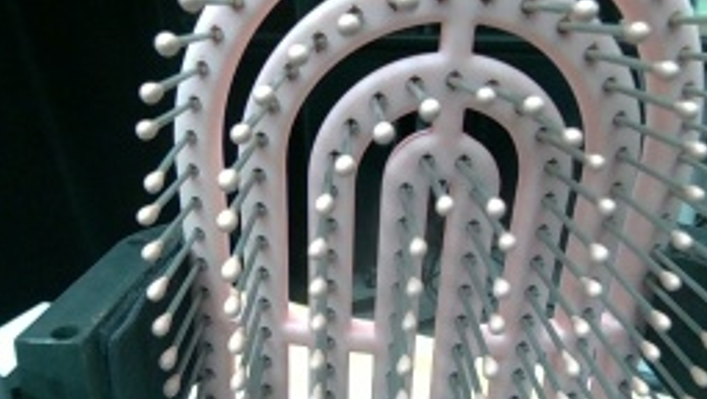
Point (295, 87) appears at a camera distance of 8.0cm.
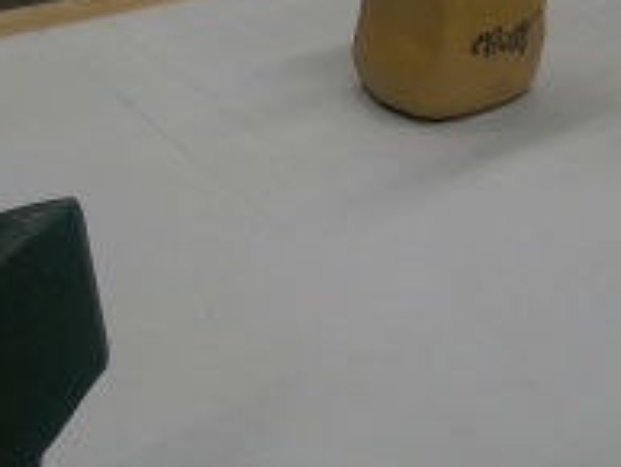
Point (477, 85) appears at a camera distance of 28.5cm.
